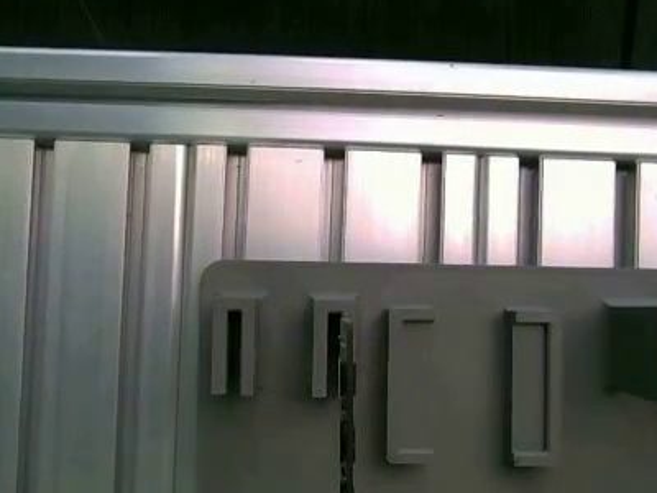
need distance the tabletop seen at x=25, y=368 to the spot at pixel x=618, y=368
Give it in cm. The segment joining the tabletop seen at x=25, y=368 and the spot at pixel x=618, y=368 has a length of 23.1cm.
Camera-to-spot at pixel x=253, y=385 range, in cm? Looking through the camera, the spot at pixel x=253, y=385 is about 23.3cm away.
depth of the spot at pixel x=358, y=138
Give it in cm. The spot at pixel x=358, y=138 appears at a camera distance of 26.6cm.
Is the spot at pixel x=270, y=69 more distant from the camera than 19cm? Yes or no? Yes
